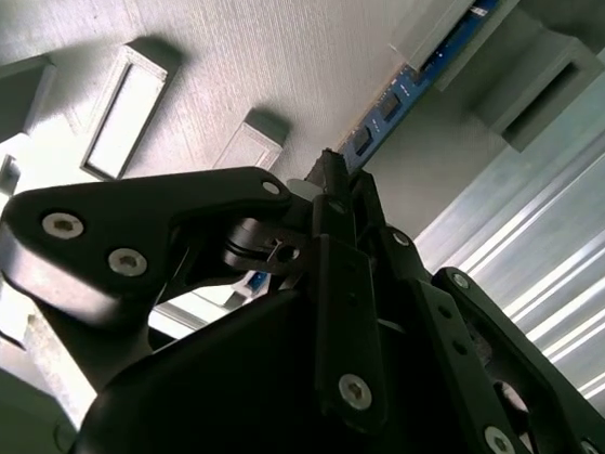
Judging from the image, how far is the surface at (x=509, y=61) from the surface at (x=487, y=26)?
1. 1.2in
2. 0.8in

1. 1.2in

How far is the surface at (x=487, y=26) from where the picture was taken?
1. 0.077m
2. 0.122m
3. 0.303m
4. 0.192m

2. 0.122m

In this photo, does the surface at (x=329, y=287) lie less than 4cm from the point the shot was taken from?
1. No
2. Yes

1. No

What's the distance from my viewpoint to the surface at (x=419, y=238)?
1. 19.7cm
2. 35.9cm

1. 19.7cm

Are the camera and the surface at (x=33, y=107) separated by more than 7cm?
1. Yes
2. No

1. Yes

